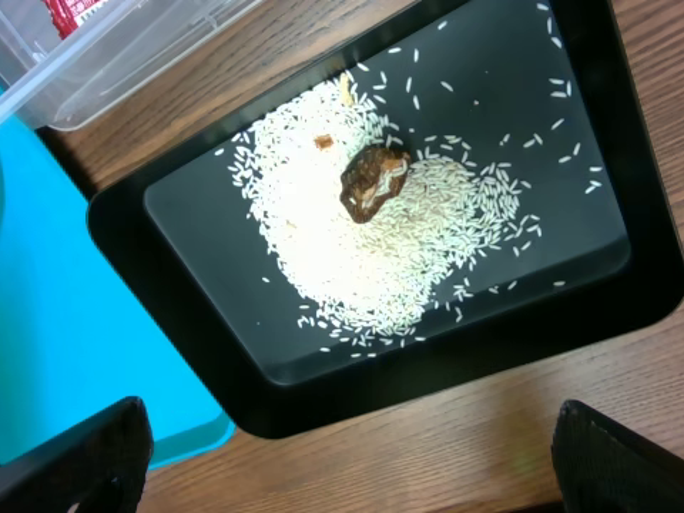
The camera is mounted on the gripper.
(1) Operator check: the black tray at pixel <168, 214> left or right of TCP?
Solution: Left
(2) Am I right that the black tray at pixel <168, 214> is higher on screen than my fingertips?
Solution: Yes
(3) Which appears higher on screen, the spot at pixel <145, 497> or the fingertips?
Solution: The fingertips
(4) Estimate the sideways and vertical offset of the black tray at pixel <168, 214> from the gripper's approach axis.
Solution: 4.4in to the left, 1.0in down
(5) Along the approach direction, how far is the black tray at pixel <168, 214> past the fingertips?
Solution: Approx. 7.7in
